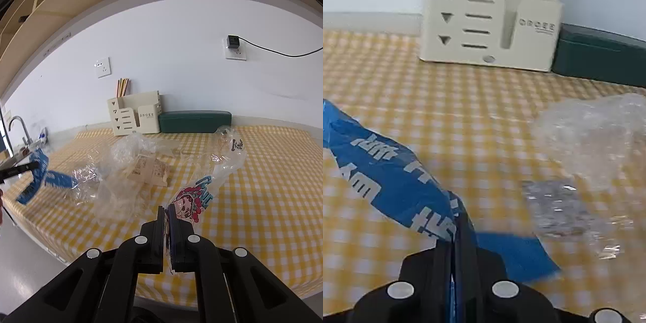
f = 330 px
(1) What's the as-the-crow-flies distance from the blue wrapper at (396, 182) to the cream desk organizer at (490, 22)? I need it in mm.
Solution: 391 mm
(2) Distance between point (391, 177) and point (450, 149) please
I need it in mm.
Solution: 197 mm
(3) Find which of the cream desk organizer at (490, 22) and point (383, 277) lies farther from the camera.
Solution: the cream desk organizer at (490, 22)
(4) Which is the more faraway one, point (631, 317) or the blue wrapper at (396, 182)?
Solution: point (631, 317)
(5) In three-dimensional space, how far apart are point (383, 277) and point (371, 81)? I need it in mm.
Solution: 290 mm
